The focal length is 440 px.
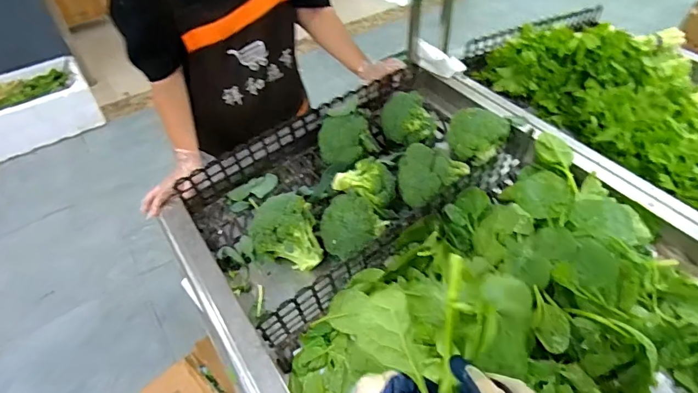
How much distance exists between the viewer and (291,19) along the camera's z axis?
1095mm

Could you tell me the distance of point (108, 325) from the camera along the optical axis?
1.654 m

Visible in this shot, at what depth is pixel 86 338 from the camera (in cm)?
163.4

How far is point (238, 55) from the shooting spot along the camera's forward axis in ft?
3.362

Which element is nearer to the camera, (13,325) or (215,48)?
(215,48)

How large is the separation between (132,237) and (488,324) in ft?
6.447

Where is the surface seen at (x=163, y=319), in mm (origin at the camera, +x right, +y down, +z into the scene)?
(-724, 480, 1717)

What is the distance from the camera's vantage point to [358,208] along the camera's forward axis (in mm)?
849

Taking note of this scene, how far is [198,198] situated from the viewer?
101.5cm

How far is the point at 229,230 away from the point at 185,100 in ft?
1.055

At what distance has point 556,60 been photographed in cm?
114.0

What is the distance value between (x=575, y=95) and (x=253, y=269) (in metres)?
0.869

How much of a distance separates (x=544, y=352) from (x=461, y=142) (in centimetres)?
47.3

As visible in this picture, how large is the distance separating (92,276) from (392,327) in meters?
1.845

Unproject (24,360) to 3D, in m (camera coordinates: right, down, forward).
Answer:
(-1.198, 0.607, 1.626)

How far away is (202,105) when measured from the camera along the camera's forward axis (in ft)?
3.459

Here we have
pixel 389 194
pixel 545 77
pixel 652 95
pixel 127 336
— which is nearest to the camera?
pixel 389 194

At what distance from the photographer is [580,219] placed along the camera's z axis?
0.797m

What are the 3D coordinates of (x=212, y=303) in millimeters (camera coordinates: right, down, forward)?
(-250, 197, 807)

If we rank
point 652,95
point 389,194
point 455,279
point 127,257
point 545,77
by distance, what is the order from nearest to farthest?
1. point 455,279
2. point 389,194
3. point 652,95
4. point 545,77
5. point 127,257

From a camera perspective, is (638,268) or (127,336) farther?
(127,336)

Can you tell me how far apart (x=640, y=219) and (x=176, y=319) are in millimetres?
1587
